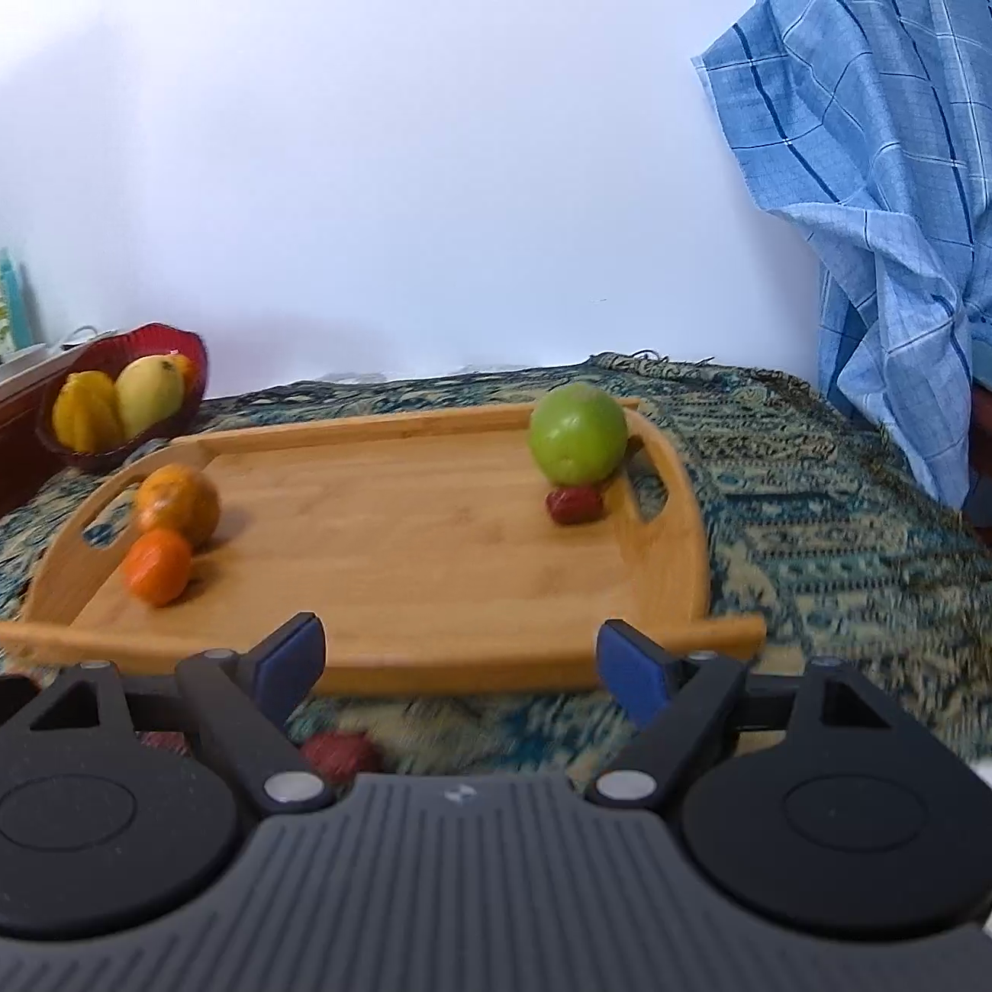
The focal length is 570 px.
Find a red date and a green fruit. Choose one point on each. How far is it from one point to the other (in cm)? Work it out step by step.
Red date: pixel (573, 504), depth ≈ 29.0 cm
Green fruit: pixel (577, 425), depth ≈ 30.5 cm
Offset in the image plane ≈ 4.3 cm
Depth offset = 30.5 - 29.0 = 1.5 cm
Distance = √(offset in the image plane² + depth offset²) = √(4.3² + 1.5²) = 4.6 cm
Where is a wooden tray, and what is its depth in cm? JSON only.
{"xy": [407, 528], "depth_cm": 31.2}
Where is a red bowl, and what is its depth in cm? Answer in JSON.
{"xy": [115, 352], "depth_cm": 60.4}
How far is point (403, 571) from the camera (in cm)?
27.8
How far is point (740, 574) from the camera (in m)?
0.254
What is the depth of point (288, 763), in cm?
6.2
